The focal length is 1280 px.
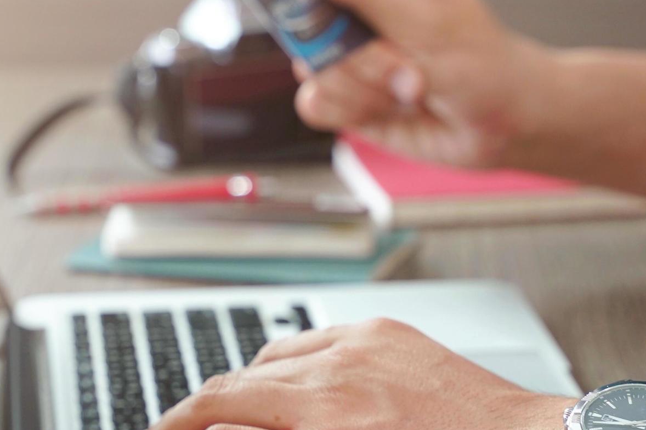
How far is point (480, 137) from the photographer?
100 centimetres

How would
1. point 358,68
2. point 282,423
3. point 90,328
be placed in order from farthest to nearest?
point 358,68, point 90,328, point 282,423

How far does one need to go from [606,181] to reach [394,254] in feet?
0.62

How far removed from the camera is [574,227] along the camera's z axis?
104 cm

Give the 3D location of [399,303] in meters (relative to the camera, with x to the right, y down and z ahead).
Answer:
(0.05, 0.06, 0.86)

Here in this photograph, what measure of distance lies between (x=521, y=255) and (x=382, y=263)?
117 mm

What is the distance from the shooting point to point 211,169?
1.13 m

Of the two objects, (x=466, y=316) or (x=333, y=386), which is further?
(x=466, y=316)

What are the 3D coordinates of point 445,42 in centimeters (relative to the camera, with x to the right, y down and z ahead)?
(9, -13, 98)

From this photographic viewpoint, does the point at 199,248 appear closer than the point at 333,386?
No

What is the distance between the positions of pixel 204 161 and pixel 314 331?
45 cm

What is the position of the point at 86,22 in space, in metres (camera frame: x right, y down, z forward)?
(-0.37, -0.30, 1.99)

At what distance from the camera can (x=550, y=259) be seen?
97 cm

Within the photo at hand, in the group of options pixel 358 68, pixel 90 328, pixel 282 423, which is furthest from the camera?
pixel 358 68

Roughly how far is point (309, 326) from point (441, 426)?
8.4 inches

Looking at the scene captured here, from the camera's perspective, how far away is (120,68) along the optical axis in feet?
3.83

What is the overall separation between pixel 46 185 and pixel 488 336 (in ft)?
1.46

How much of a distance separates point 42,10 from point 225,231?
3.77 feet

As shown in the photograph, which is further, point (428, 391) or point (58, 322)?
point (58, 322)

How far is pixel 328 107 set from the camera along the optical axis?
3.32 feet

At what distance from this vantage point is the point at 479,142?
1005 millimetres

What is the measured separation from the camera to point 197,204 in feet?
3.14

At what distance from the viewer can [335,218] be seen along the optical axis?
0.94 meters
